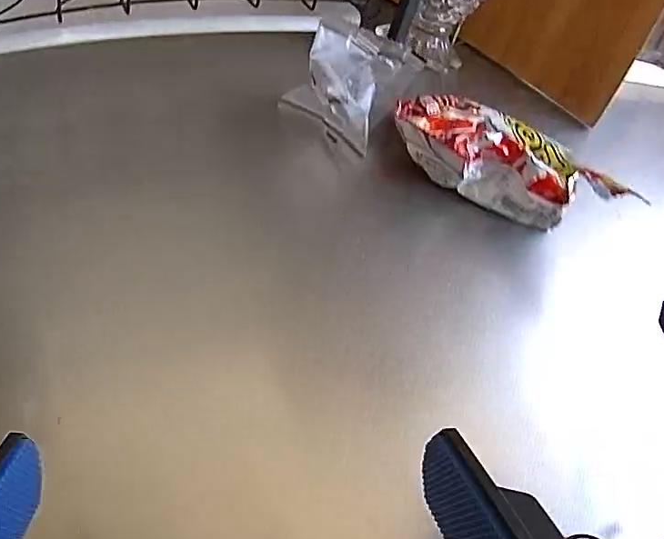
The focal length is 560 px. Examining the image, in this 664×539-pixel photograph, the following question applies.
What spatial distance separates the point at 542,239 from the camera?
0.306 m

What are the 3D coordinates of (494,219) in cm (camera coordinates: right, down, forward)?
(9.1, -2.8, 30.2)

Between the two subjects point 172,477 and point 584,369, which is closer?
point 172,477

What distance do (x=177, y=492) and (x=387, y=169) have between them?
200 millimetres

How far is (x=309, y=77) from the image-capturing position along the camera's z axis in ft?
1.104

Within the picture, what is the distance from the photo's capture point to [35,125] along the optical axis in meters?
0.252

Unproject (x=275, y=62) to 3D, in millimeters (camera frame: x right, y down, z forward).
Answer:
(-33, -132, 338)

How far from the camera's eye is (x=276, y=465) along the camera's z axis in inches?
7.32

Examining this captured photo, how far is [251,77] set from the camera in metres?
0.320

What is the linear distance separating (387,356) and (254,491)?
0.079 m

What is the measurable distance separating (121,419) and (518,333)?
180 mm

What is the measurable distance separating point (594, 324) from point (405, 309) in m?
0.115

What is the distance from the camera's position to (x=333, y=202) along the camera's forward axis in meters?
0.273

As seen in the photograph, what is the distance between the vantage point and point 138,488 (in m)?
0.166

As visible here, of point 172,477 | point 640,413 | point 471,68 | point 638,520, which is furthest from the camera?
point 471,68

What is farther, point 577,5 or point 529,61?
point 529,61

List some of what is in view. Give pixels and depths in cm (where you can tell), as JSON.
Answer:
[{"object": "steel counter", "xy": [190, 296], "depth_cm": 21.7}, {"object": "crumpled clear plastic bag", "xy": [340, 87]}]

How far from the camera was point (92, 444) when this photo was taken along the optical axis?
17.0cm
